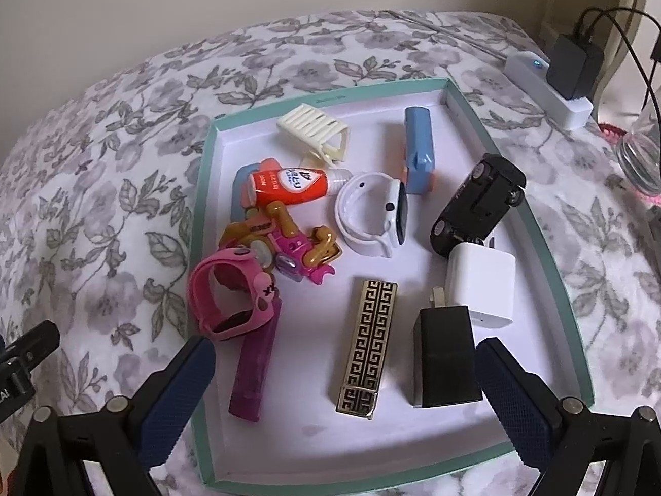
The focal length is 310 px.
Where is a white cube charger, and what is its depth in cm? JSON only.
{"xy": [481, 288], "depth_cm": 16.0}
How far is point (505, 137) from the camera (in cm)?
25.0
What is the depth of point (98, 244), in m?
0.247
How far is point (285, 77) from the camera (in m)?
0.322
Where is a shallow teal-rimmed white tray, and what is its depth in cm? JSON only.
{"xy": [562, 290], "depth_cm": 15.3}
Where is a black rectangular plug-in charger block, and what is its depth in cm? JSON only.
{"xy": [443, 359], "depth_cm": 13.4}
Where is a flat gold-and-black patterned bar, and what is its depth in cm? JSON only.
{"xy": [370, 349], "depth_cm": 16.4}
